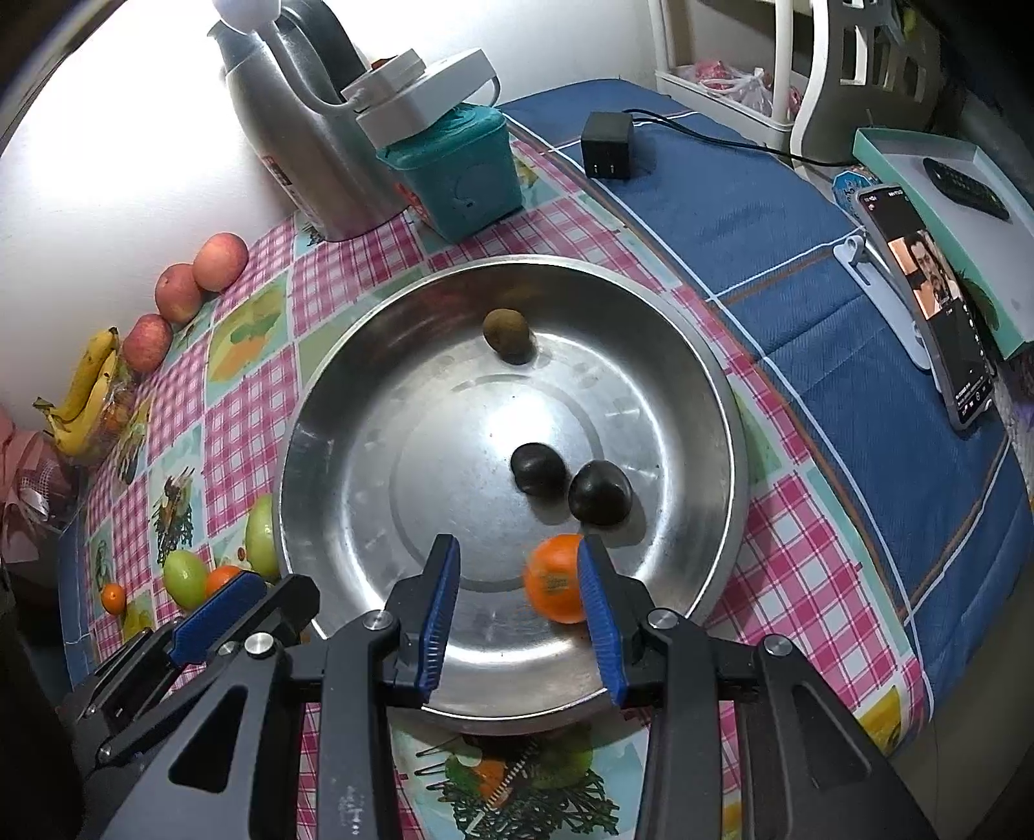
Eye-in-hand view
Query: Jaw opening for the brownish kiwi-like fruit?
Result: ~2.3 centimeters.
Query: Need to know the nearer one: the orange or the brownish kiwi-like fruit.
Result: The orange.
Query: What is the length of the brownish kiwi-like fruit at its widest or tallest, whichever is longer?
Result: ~3.4 centimeters.
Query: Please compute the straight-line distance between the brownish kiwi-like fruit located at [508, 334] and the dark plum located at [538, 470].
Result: ~7.7 centimeters.
